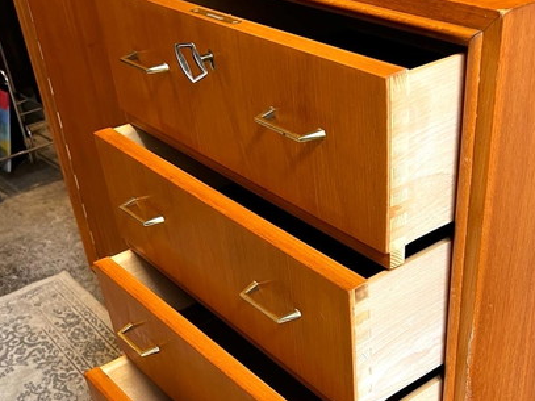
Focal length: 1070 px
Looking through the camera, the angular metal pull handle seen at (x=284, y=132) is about 128.2 centimeters away.
